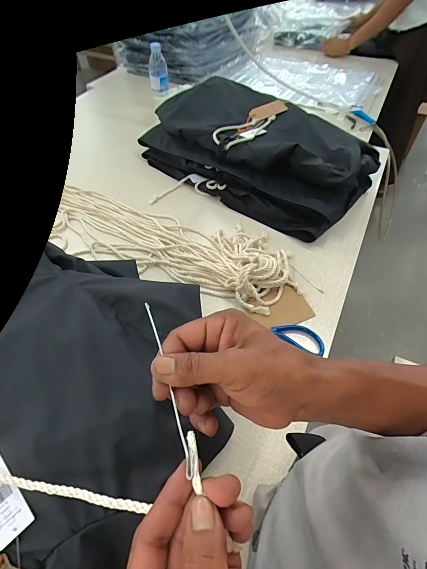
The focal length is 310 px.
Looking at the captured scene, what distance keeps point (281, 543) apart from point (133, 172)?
37.47 inches

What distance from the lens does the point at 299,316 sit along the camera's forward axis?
0.606 meters

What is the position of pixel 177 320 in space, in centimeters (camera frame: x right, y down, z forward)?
(-4.6, 4.6, 39.5)

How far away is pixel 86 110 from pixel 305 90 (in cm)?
89.8

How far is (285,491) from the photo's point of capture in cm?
30.0

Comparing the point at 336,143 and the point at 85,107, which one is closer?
the point at 336,143

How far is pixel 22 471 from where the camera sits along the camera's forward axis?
29.6cm

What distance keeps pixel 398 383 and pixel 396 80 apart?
1880mm

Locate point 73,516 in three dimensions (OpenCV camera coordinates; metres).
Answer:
(-0.129, 0.215, 0.286)

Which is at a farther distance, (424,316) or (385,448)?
(424,316)

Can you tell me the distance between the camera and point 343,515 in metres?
0.222

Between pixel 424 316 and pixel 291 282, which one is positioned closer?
pixel 291 282

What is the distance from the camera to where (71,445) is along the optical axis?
30.8 cm

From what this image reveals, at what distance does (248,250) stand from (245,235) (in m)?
0.063

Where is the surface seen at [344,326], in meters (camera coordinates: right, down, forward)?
(0.604, 0.193, 1.425)

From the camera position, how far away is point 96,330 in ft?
1.214

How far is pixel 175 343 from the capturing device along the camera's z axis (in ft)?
0.755

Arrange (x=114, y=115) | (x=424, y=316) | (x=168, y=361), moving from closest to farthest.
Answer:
1. (x=168, y=361)
2. (x=114, y=115)
3. (x=424, y=316)

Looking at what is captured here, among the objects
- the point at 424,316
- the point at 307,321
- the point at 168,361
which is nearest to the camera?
the point at 168,361

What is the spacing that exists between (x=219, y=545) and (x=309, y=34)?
6.547 feet

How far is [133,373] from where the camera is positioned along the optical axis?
352 mm

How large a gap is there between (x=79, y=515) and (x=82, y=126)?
1.294 m

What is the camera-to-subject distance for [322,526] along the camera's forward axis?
0.740 ft
